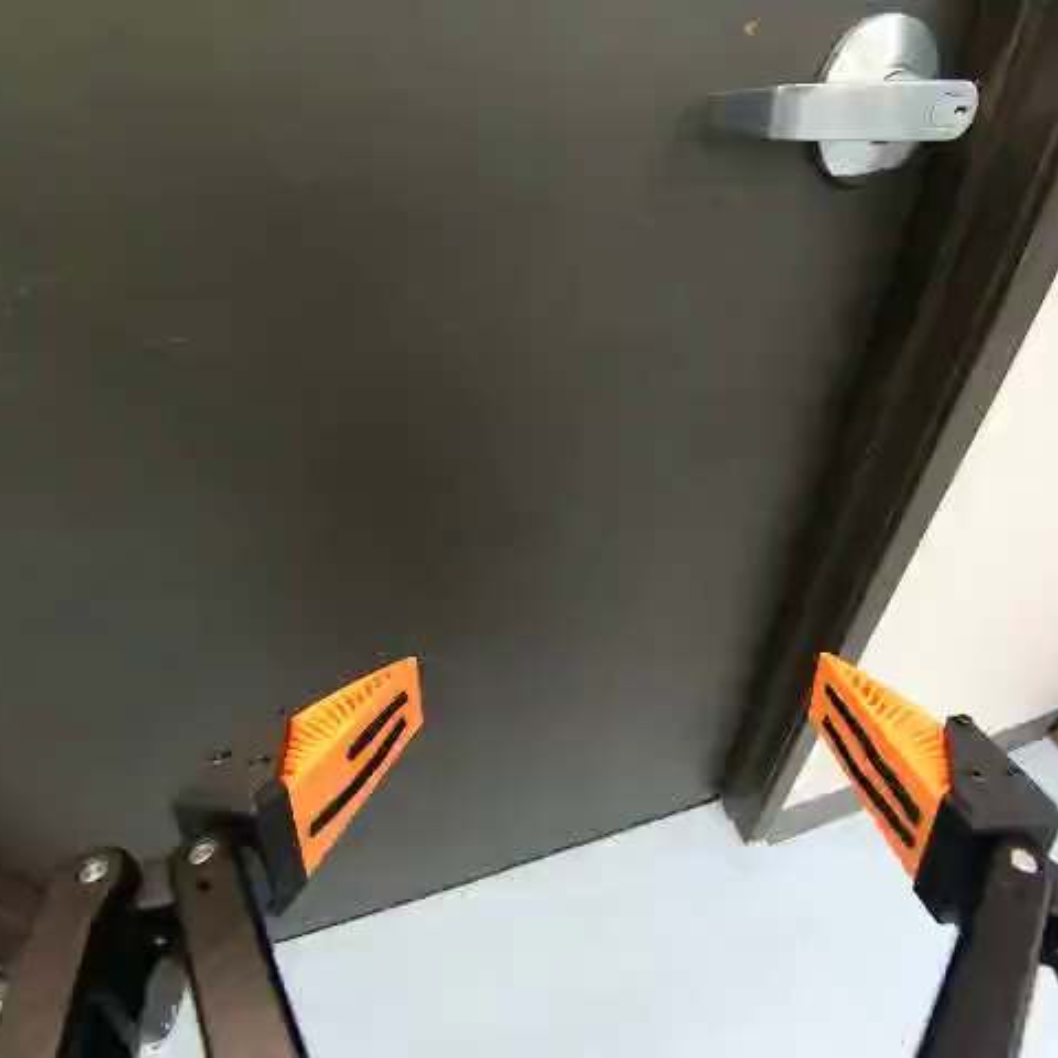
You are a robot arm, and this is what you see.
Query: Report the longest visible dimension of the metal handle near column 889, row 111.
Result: Approx. 0.14 meters.
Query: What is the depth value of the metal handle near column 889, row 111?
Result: Approx. 0.26 meters.
